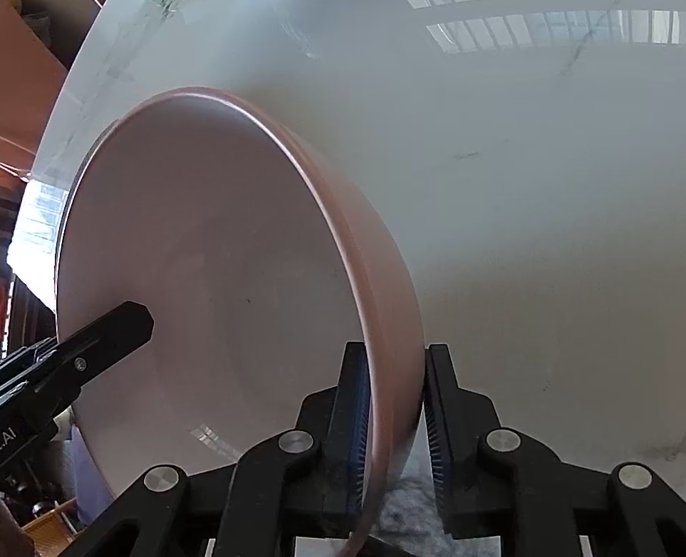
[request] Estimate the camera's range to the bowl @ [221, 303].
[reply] 18.0 cm from the camera.
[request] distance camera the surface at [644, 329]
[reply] It's 12.5 cm away.
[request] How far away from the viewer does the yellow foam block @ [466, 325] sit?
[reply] I can't find the yellow foam block in this picture.
